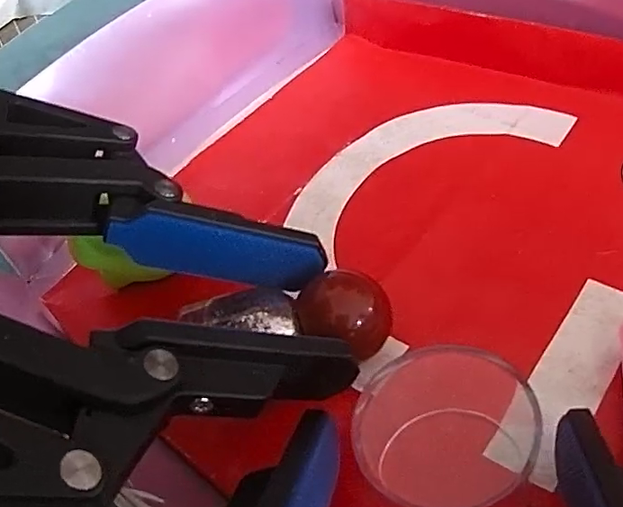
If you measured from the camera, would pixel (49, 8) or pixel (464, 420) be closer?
pixel (464, 420)
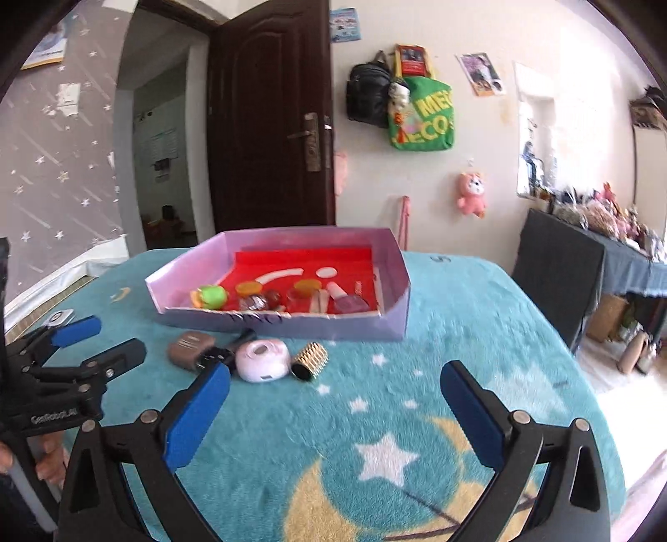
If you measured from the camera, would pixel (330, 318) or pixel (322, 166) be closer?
pixel (330, 318)
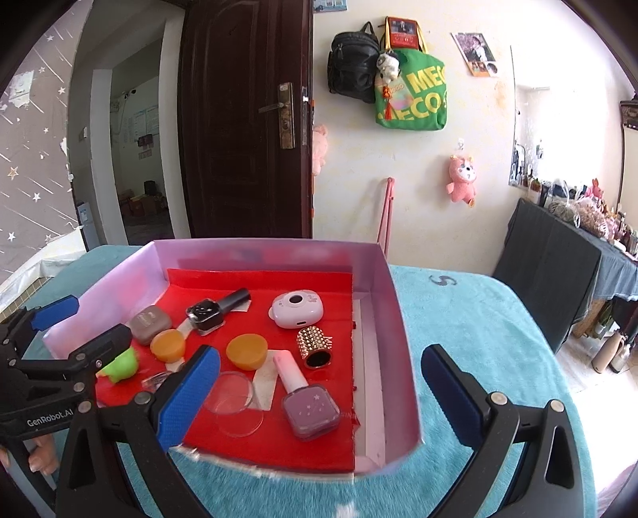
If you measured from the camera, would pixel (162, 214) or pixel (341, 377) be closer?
pixel (341, 377)
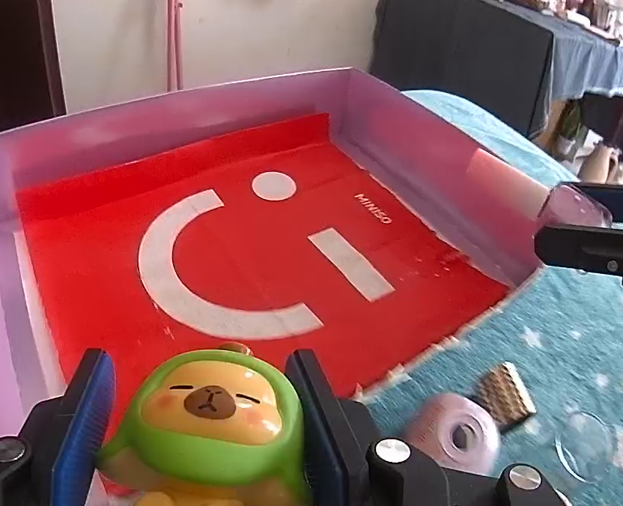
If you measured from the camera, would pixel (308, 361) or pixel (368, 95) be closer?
pixel (308, 361)
